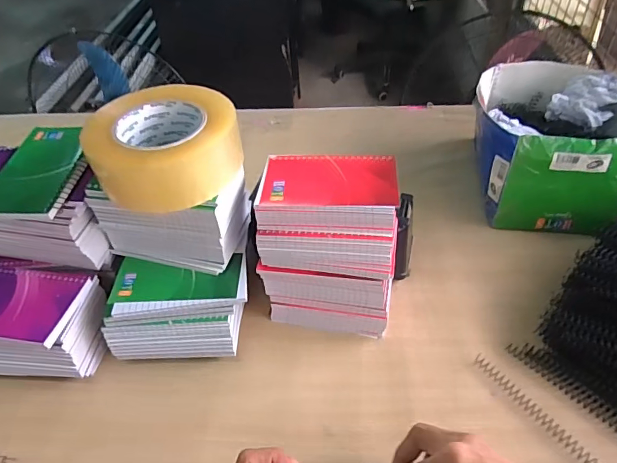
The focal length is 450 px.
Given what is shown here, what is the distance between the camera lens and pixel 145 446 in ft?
1.399

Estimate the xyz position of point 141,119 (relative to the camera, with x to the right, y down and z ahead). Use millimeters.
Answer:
(-159, -107, 428)

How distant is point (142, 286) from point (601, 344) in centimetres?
46.6

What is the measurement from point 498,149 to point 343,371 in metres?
0.336

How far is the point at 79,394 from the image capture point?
0.487 m

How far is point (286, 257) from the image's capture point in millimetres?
450

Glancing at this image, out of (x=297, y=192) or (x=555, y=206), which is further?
(x=555, y=206)

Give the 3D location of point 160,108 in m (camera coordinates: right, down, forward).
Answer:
(-0.142, -0.118, 0.430)

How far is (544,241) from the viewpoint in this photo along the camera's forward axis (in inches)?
23.90

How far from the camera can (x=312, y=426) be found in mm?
444

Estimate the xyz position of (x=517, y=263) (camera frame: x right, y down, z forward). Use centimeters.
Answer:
(26.9, 4.1, 57.6)

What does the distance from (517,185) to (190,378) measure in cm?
45.7

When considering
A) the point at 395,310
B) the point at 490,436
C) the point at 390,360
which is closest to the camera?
the point at 490,436

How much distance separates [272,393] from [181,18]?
2.139 m

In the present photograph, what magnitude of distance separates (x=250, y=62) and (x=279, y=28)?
22.9cm

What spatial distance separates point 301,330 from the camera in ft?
1.706

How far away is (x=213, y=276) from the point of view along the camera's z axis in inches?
18.41

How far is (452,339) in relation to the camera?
497 mm

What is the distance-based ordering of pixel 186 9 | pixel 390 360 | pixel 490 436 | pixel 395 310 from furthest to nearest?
pixel 186 9, pixel 395 310, pixel 390 360, pixel 490 436

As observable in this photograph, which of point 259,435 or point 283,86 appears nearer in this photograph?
point 259,435

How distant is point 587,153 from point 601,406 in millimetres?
279

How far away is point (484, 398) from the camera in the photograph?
1.469ft

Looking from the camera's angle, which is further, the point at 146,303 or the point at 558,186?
the point at 558,186
